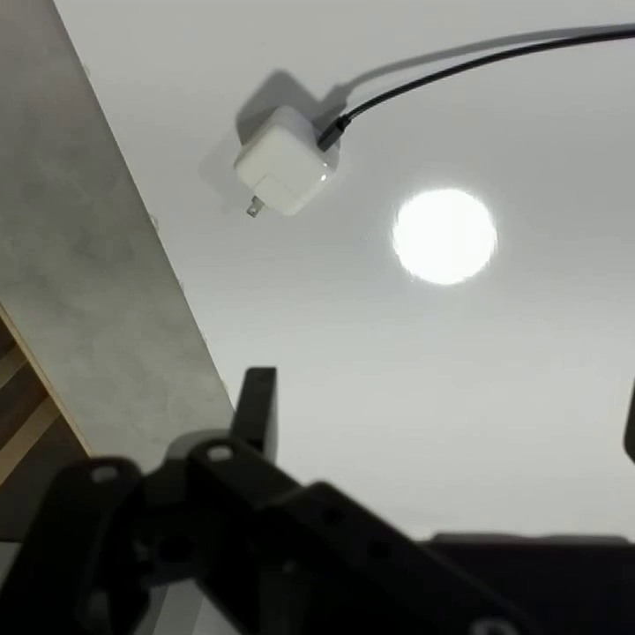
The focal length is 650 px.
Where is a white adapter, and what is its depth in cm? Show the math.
Position in the image: (286, 168)
Edge pixels: (254, 194), (315, 133)
Span in pixels = √((315 - 254)² + (194 - 133)²) = 86 px
True span ≈ 4.9 cm
Distance from the camera = focal length · true span / span in pixels = 650 · 4.9 / 86 = 37.0 cm
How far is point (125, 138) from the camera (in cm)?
39.5
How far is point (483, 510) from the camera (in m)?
0.586
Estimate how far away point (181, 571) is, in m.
0.114
